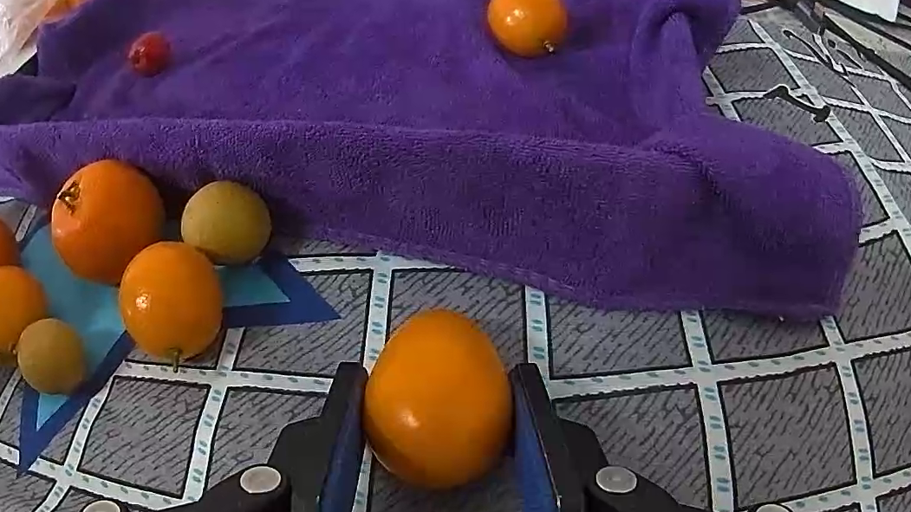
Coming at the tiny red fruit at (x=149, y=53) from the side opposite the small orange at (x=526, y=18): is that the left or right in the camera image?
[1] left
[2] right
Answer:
1
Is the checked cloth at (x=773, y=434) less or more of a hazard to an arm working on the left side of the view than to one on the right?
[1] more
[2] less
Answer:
2
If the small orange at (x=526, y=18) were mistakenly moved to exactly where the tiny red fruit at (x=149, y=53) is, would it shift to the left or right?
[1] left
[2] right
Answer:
1
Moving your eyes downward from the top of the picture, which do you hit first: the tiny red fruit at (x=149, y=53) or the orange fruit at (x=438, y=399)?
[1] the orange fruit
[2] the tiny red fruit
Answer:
2
